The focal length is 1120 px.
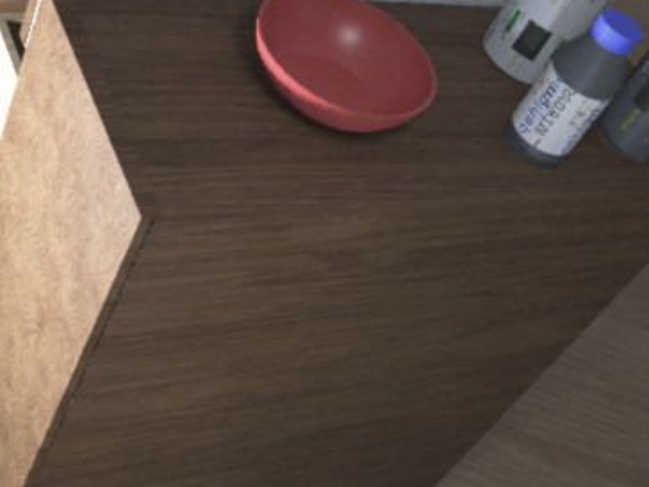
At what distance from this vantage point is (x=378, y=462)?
1.078 meters

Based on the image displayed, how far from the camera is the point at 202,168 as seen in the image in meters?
0.660

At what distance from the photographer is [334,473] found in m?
1.052

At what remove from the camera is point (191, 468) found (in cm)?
90.8

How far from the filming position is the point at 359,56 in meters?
0.782

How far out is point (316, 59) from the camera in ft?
2.535
